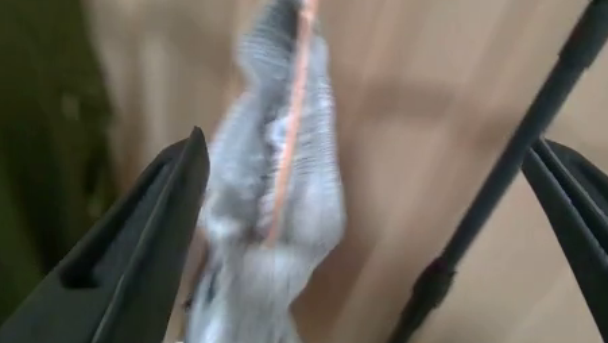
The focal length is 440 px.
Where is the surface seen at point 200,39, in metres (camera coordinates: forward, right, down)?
(0.576, -0.133, -0.171)

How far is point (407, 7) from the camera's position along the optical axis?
53.7 cm

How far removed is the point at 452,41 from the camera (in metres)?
0.564

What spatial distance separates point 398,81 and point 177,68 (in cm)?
30.5

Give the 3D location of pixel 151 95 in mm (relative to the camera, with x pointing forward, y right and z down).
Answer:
(637, -215, -109)

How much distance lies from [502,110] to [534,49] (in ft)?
0.333

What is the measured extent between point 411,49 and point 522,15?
0.477ft

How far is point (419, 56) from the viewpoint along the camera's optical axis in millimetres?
581

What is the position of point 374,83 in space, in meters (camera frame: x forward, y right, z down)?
(0.611, 0.100, -0.125)

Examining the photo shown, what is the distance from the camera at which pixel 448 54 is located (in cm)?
57.8

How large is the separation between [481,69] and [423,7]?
0.129 meters

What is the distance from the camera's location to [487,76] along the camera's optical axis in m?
0.597

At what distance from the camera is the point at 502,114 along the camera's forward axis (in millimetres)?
642

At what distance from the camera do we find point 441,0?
529 mm

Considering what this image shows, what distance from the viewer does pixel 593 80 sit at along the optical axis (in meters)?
0.588

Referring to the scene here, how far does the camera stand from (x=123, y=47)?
1.932 ft
